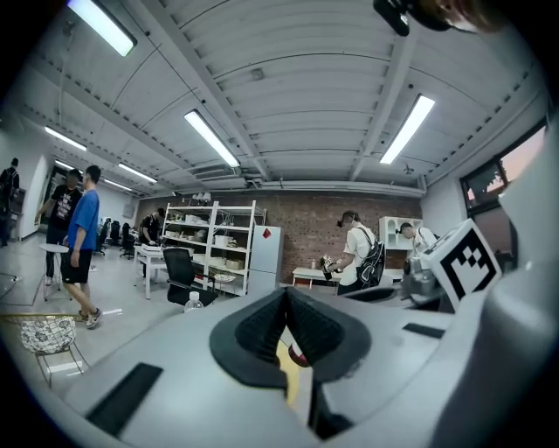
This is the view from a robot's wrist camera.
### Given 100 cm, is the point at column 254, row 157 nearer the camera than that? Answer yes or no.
No

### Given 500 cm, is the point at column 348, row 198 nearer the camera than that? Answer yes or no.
Yes

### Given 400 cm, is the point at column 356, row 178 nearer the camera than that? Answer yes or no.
Yes

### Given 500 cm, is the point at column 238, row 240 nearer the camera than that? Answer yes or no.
Yes

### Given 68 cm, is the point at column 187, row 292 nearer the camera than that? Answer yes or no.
No

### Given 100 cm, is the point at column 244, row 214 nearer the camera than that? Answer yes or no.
No

